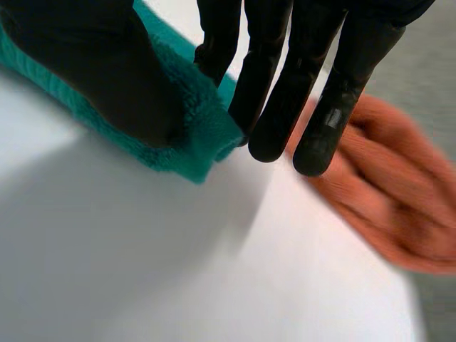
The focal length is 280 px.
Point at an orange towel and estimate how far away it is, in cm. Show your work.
Location: (388, 182)
Opposite edges: (359, 233), (440, 152)
Size in pixels = sqrt((440 - 359)^2 + (233 - 152)^2) = 115 px
True size ≈ 9.0 cm
Distance = focal length * true size / size in pixels = 280 * 9.0 / 115 = 21.9 cm
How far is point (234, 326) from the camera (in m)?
0.14
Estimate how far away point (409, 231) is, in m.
0.23
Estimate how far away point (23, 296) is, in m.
0.10
